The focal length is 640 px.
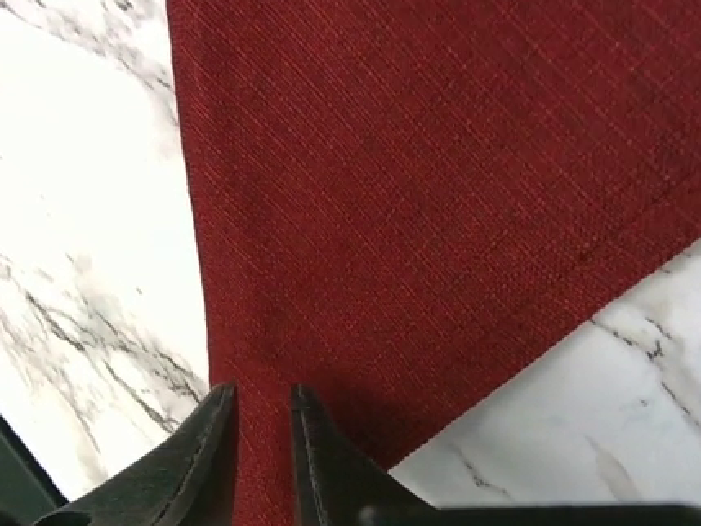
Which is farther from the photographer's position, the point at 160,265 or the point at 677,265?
the point at 160,265

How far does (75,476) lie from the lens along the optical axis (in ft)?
0.77

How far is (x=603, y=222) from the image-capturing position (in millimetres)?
121

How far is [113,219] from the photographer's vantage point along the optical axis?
0.18 metres

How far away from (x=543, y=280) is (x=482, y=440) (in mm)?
42

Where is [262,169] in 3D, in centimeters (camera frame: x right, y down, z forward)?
(-2.1, -2.2, 15.3)

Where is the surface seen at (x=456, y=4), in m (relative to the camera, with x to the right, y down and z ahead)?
(0.019, -0.047, 0.124)

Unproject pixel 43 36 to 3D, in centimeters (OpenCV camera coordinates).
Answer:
(-8.7, -6.4, 17.8)

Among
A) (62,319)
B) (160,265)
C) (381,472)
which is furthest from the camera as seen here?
(62,319)

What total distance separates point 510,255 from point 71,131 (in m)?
0.13

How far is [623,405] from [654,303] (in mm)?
22

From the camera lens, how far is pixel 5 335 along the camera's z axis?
0.752 feet

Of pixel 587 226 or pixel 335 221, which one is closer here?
pixel 587 226

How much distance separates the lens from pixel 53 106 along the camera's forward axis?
0.18 m

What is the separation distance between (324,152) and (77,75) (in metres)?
0.08

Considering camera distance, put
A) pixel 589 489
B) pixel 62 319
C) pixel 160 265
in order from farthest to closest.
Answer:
1. pixel 62 319
2. pixel 160 265
3. pixel 589 489

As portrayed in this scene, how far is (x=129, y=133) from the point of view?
17.2 cm

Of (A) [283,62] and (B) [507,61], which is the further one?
(A) [283,62]

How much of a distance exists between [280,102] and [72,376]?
0.13 m

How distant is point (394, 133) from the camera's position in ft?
0.44

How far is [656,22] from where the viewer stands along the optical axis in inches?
4.35

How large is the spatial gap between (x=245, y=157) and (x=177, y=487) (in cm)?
9.0

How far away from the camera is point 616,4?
11.2cm
